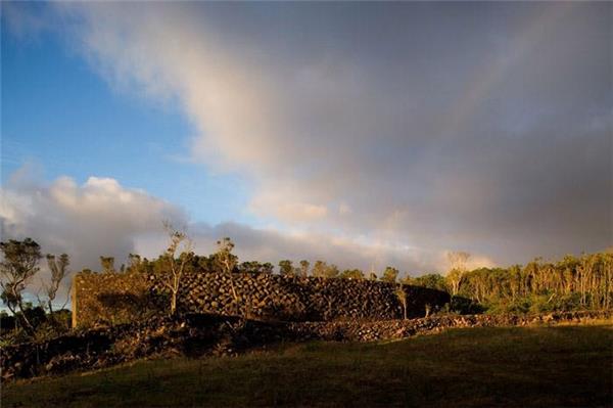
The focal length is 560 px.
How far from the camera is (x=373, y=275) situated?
138 feet

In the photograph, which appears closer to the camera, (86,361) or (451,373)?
(451,373)

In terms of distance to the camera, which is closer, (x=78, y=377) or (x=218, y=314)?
(x=78, y=377)

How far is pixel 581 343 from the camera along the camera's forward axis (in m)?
16.6

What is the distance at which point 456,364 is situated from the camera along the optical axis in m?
15.2

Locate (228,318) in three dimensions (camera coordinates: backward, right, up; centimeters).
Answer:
(-2461, -344, -503)

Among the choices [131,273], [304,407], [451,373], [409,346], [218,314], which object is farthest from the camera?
[131,273]

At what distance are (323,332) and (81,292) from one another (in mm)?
12667

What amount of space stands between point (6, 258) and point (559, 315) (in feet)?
88.6

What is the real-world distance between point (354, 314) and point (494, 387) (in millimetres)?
19336

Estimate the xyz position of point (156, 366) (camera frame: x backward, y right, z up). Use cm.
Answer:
(-1791, -479, -520)

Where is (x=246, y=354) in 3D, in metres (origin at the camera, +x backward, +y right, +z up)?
(-20.39, -2.18, -5.47)

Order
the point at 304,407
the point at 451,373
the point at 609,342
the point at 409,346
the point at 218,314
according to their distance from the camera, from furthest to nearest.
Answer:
the point at 218,314 > the point at 409,346 > the point at 609,342 > the point at 451,373 > the point at 304,407

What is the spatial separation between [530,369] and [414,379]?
10.0ft

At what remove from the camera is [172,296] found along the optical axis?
1155 inches

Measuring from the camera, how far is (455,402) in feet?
37.0

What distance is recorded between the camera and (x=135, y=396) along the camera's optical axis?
43.4 ft

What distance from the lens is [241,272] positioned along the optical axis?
33.2 metres

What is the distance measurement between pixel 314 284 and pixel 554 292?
15589 millimetres

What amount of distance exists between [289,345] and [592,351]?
11305mm

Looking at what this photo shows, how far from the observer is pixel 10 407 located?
13.4 meters

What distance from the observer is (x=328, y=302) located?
31375 mm

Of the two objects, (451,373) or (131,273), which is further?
(131,273)
